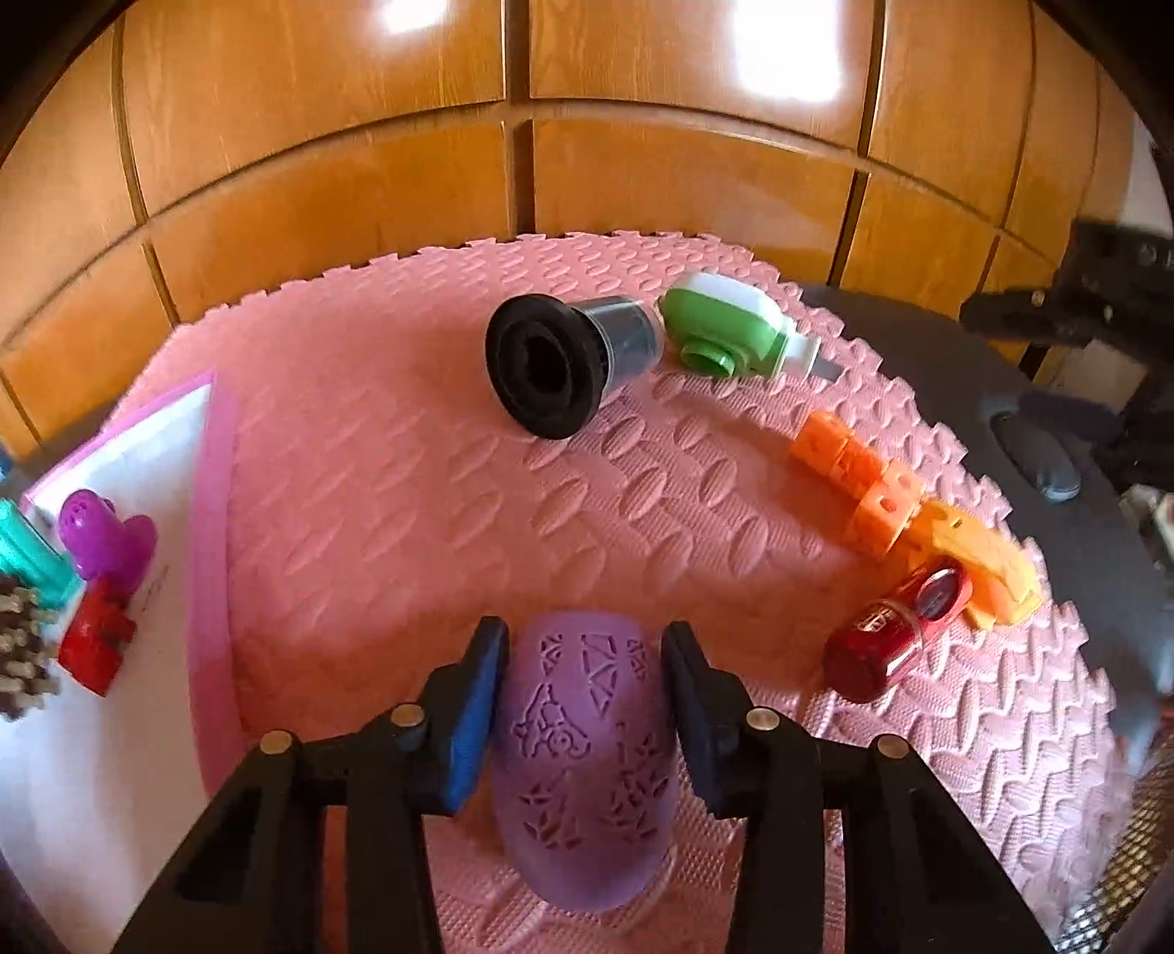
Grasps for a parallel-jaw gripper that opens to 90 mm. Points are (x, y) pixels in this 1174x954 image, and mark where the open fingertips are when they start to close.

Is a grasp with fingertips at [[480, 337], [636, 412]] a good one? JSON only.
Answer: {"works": true}

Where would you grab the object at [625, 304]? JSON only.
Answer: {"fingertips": [[483, 340], [633, 401]]}

